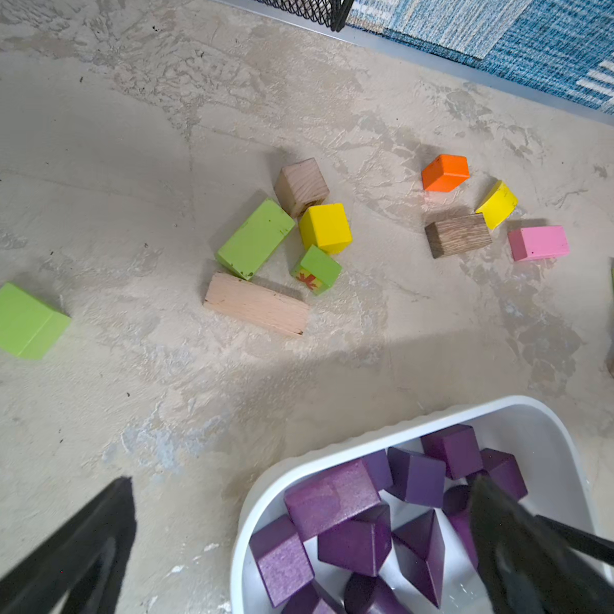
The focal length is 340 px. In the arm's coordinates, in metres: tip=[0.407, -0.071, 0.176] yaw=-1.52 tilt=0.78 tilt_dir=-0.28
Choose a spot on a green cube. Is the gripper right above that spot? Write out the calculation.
Green cube: pixel (319, 271)
Where the gripper would land: (236, 433)
Offset right in the picture: about 0.051 m
Offset up in the picture: about 0.106 m
Picture right, in the arm's axes = (cos(yaw), sin(yaw)) = (cos(-1.52), sin(-1.52)) = (0.051, -0.999)
Picture up, in the arm's axes = (-sin(yaw), cos(yaw)) = (0.999, 0.051)
Move = offset right * picture right + offset up * picture up = 0.051 * (0.051, -0.999) + 0.106 * (0.999, 0.051) = (0.108, -0.046) m
Target = tip + move = (0.407, -0.071) + (0.108, -0.046) = (0.515, -0.117) m
Distance to move = sqrt(0.108^2 + (-0.046)^2) = 0.117 m
Lined up (within 0.02 m)? 0.117 >= 0.02, so no
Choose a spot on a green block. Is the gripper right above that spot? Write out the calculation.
Green block: pixel (15, 323)
Where the gripper would land: (236, 433)
Offset right in the picture: about -0.127 m
Offset up in the picture: about 0.062 m
Picture right, in the arm's axes = (cos(yaw), sin(yaw)) = (cos(-1.52), sin(-1.52)) = (0.051, -0.999)
Picture up, in the arm's axes = (-sin(yaw), cos(yaw)) = (0.999, 0.051)
Move = offset right * picture right + offset up * picture up = -0.127 * (0.051, -0.999) + 0.062 * (0.999, 0.051) = (0.055, 0.130) m
Target = tip + move = (0.407, -0.071) + (0.055, 0.130) = (0.462, 0.059) m
Distance to move = sqrt(0.055^2 + 0.130^2) = 0.141 m
Lined up (within 0.02 m)? 0.141 >= 0.02, so no
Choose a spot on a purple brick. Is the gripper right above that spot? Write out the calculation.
Purple brick: pixel (336, 493)
Where the gripper would land: (236, 433)
Offset right in the picture: about 0.064 m
Offset up in the picture: about -0.035 m
Picture right, in the arm's axes = (cos(yaw), sin(yaw)) = (cos(-1.52), sin(-1.52)) = (0.051, -0.999)
Picture up, in the arm's axes = (-sin(yaw), cos(yaw)) = (0.999, 0.051)
Move = offset right * picture right + offset up * picture up = 0.064 * (0.051, -0.999) + (-0.035) * (0.999, 0.051) = (-0.032, -0.066) m
Target = tip + move = (0.407, -0.071) + (-0.032, -0.066) = (0.375, -0.137) m
Distance to move = sqrt((-0.032)^2 + (-0.066)^2) = 0.073 m
Lined up (within 0.02 m)? 0.073 >= 0.02, so no
